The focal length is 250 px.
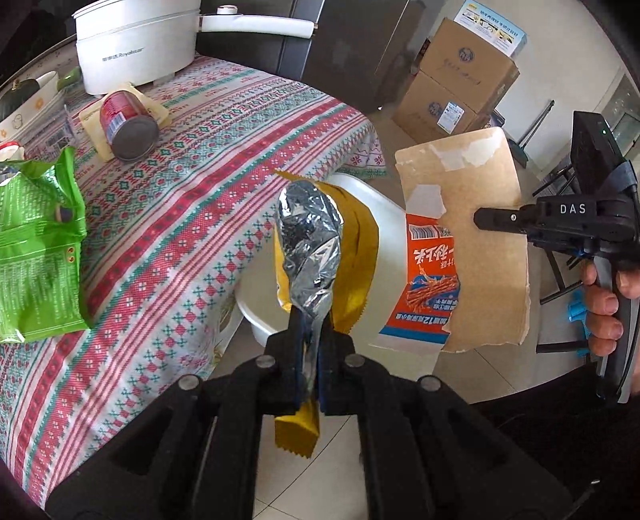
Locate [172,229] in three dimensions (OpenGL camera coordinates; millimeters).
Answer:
(-103, 17, -164)

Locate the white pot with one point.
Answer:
(132, 44)

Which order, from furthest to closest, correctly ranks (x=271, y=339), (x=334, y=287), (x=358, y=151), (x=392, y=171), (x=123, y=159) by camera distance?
1. (x=392, y=171)
2. (x=358, y=151)
3. (x=123, y=159)
4. (x=334, y=287)
5. (x=271, y=339)

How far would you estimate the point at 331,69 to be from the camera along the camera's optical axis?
1.549 ft

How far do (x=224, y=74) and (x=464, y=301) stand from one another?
447mm

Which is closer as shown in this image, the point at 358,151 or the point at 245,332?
the point at 358,151

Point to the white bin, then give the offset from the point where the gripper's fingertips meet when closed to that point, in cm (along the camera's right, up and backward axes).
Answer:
(384, 224), offset (10.4, 7.2, -19.7)

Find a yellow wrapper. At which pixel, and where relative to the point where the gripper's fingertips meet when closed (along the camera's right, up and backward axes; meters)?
[320, 248], offset (0.005, 0.036, 0.025)

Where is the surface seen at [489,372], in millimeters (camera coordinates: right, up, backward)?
(524, -354, -511)

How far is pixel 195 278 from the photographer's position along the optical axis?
0.492 ft

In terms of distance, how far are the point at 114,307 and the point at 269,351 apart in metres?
0.124

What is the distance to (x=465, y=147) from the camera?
0.165 meters

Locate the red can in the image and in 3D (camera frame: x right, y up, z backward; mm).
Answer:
(128,126), at (-159, 110, -151)

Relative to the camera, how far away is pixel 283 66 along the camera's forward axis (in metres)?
0.428

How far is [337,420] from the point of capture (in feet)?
1.281

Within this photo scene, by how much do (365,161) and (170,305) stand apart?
0.327 metres

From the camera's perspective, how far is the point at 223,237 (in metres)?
0.170

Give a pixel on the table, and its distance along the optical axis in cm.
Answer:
[200,192], 18.6 cm

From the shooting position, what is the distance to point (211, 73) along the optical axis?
1.000ft

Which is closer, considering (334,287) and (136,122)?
(334,287)

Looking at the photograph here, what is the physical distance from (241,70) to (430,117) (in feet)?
2.762

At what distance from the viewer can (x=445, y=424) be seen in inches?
1.86
